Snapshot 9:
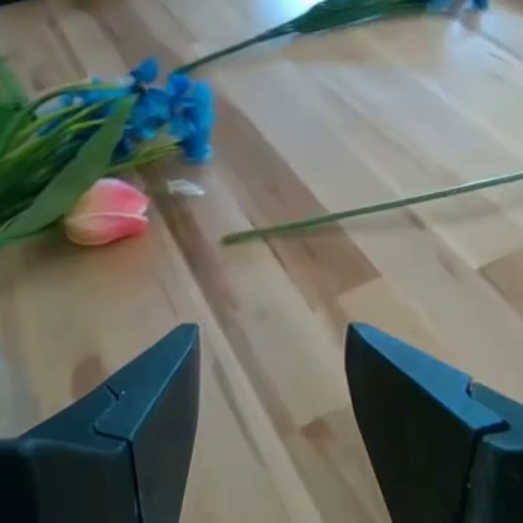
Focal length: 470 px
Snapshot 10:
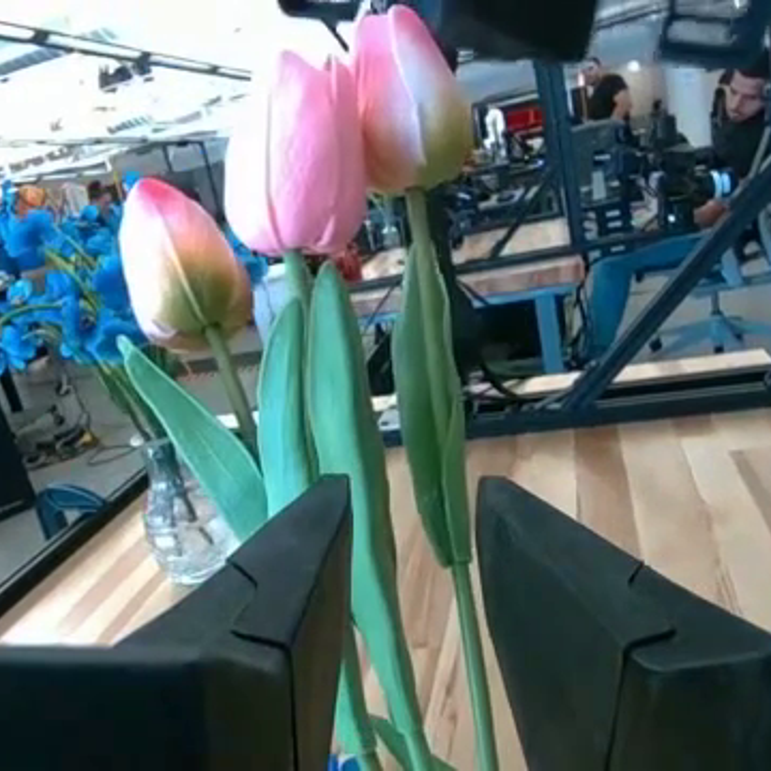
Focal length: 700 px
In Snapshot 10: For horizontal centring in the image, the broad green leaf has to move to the right.
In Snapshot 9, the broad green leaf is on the left.
